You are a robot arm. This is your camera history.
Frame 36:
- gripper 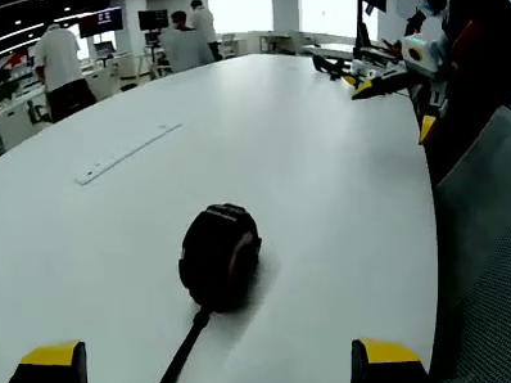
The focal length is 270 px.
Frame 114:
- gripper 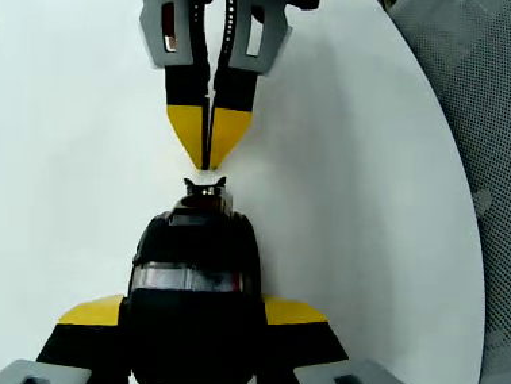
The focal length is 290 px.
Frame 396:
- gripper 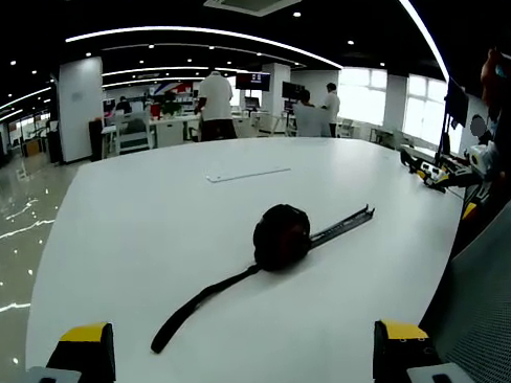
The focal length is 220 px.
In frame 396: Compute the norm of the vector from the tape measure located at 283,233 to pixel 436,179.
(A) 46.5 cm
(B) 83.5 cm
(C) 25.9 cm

B

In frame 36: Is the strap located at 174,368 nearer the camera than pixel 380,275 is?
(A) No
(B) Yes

B

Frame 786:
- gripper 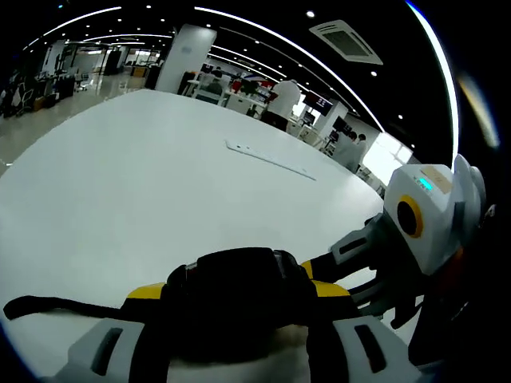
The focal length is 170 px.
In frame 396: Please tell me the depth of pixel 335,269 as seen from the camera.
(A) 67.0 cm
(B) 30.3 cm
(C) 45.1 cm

B

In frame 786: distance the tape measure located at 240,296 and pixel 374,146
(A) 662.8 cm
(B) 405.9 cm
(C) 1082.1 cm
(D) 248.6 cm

A

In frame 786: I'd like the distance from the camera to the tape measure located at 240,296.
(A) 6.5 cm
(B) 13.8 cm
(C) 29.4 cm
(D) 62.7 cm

A

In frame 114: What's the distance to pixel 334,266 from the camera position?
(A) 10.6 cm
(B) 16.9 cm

B

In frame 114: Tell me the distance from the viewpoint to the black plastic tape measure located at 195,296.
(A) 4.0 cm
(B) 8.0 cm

B

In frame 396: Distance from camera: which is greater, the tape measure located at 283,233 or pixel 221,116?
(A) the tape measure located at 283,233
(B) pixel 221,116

B

